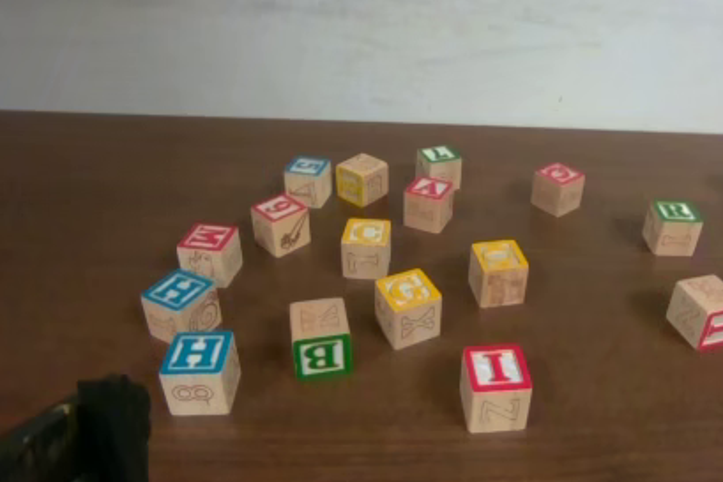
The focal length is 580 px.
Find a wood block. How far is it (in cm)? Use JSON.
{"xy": [409, 301], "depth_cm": 32.9}
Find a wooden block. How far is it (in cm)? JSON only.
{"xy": [707, 311], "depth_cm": 33.1}
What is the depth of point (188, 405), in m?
0.285
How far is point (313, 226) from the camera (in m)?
0.445
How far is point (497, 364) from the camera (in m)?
0.288
